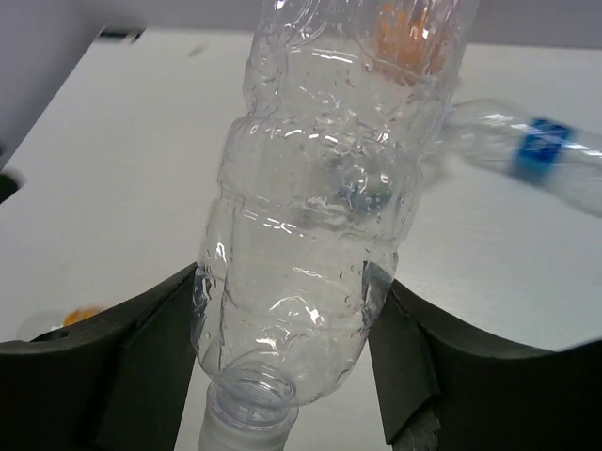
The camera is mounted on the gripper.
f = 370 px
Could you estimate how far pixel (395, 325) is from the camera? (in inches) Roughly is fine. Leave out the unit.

4

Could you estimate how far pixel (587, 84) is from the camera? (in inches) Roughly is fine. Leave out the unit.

19

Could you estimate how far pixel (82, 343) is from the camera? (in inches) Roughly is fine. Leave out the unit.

3

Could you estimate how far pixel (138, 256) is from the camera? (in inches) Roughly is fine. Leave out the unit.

20

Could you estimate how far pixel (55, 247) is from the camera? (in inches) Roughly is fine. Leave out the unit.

22

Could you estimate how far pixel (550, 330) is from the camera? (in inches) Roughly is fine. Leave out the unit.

14

